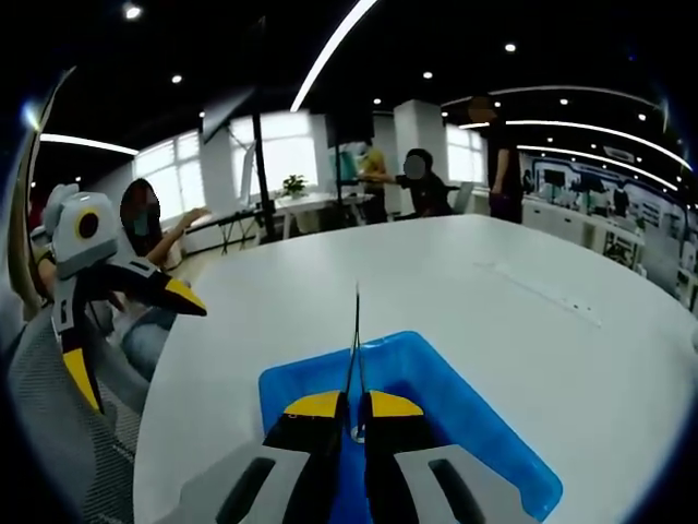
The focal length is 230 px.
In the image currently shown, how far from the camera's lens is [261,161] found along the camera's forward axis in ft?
2.52

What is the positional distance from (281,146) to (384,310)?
415.1cm

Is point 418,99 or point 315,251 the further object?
point 418,99

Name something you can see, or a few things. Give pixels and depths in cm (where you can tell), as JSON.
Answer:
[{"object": "container", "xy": [458, 419], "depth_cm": 11.9}, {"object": "tweezers", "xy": [356, 328]}]

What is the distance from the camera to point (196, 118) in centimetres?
264.5

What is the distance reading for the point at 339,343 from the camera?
24.9cm

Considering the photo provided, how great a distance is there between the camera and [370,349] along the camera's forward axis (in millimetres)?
166

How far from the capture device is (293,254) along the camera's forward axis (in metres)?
0.55

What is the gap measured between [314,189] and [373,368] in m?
4.20

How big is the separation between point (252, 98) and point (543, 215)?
8.402ft

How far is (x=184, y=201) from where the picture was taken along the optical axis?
313.3cm

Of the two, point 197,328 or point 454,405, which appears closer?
point 454,405

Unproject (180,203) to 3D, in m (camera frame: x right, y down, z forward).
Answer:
(-3.070, -1.358, 3.116)

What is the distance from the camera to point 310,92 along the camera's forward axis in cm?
289.6

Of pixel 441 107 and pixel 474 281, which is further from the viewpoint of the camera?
pixel 441 107

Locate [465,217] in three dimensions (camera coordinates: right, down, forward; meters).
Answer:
(0.495, -0.270, 0.899)

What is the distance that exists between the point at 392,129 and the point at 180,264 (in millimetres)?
4683

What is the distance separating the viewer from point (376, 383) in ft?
0.58
